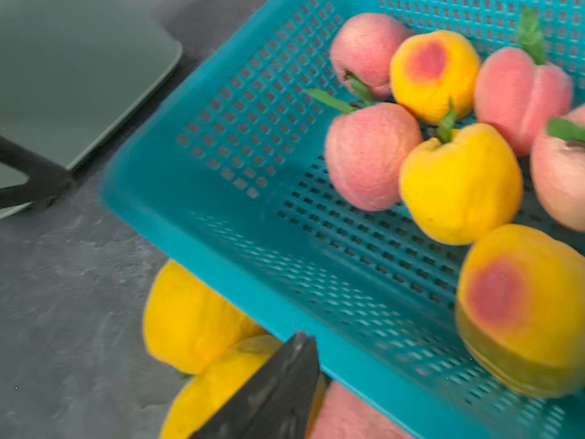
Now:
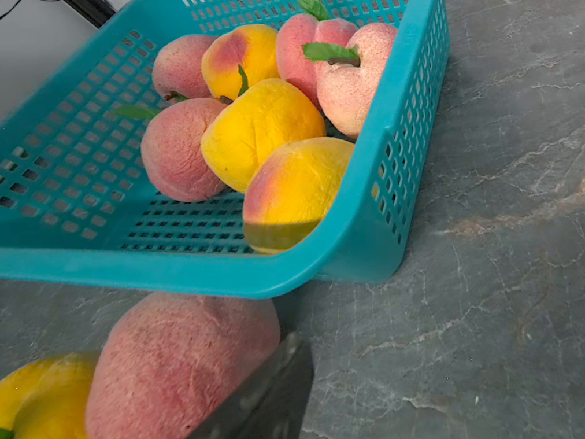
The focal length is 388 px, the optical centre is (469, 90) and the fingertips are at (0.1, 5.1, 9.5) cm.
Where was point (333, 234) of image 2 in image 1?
out of view
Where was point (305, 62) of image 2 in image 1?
[520, 115]
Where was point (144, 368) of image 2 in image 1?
out of view
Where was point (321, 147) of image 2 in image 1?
[569, 266]
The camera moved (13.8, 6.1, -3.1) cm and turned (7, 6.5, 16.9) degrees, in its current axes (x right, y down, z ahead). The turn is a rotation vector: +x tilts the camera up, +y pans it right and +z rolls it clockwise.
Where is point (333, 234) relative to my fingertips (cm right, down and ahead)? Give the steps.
Match in image 1: out of view, so can't triangulate
Depth: about 13.7 cm
Right of the camera: about -4.8 cm
Down from the camera: about 4.7 cm
From the fingertips = (right, down, depth) - fingertips = (-4.8, 4.7, 13.7) - (0.1, 5.1, 9.5) = (-4.9, -0.4, 4.2) cm
Between the fingers? no
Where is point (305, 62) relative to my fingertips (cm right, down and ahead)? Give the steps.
Match in image 1: (520, 115)
Lens distortion: small
With the camera's turn undone = (520, 115) rotated by (-7, -6.5, -16.9) degrees = (489, 152)
Parallax in x = 489 - 305 = 184 px
Pixels from centre = 489 - 469 = 20 px
Depth = (focal length * move right - pixels from centre * move ahead) / parallax = (388 * 13.8 - 20 * (-3.1)) / 184 = (5354.4 - (-62)) / 184 = 5416.4 / 184 = 29.4 cm
Right of the camera = (x - centre x) * depth / focal length = (305 - 469) * 29.4 / 388 = -12.4 cm
Down from the camera = (y - centre y) * depth / focal length = (62 - 90) * 29.4 / 388 = -2.1 cm
From the fingertips = (right, down, depth) - fingertips = (-12.4, -2.1, 29.4) - (0.1, 5.1, 9.5) = (-12.5, -7.2, 19.9) cm
Between the fingers? no
